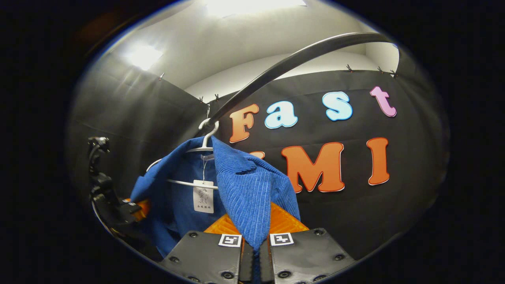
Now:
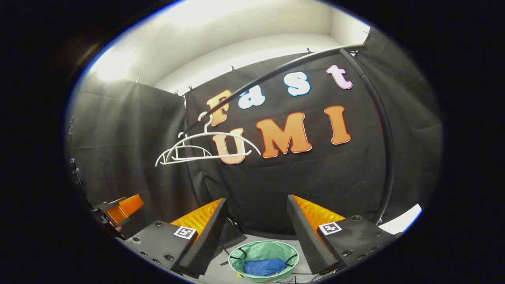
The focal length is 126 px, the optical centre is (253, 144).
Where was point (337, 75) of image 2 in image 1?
[381, 99]
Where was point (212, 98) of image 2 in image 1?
[237, 111]
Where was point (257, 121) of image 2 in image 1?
[284, 147]
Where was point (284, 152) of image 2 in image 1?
[309, 189]
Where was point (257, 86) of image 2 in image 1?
[290, 104]
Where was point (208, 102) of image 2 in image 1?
[232, 115]
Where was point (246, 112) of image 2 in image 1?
[272, 133]
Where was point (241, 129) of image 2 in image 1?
[263, 153]
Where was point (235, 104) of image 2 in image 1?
[261, 122]
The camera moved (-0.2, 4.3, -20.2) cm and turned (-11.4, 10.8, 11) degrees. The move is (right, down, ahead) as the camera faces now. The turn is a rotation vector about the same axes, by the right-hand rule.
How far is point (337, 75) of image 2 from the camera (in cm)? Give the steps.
Match in image 1: (381, 99)
Lens distortion: too large to triangulate
Estimated depth ~ 73.1 cm
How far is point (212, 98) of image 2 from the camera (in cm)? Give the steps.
Match in image 1: (237, 111)
Lens distortion: too large to triangulate
Estimated depth ~ 118.6 cm
